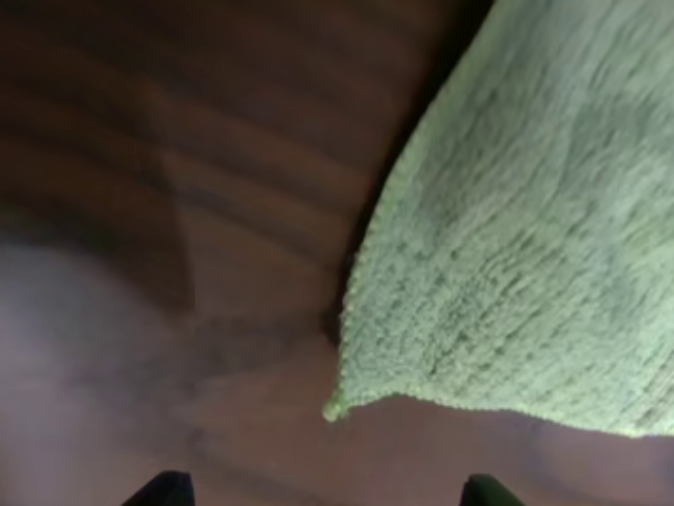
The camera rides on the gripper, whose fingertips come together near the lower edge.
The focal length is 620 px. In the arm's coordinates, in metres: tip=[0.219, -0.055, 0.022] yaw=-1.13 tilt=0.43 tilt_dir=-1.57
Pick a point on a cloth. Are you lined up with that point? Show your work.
Cloth: pixel (638, 275)
Going straight down, the gripper lands at: (245, 352)
Gap right in the picture ≈ 0.101 m
Gap up in the picture ≈ -0.004 m
Picture right, in the arm's axes = (cos(yaw), sin(yaw)) = (cos(-1.13), sin(-1.13)) = (0.427, -0.904)
Picture up, in the arm's axes = (-sin(yaw), cos(yaw)) = (0.904, 0.427)
Move = gap right · picture right + gap up · picture up = 0.101 · (0.427, -0.904) + (-0.004) · (0.904, 0.427) = (0.040, -0.093) m
New position = tip + move = (0.219, -0.055) + (0.040, -0.093) = (0.259, -0.148) m
Distance to move = √(0.040² + (-0.093)²) = 0.101 m
Lined up (within 0.02 m)? 0.101 ≥ 0.02, so no
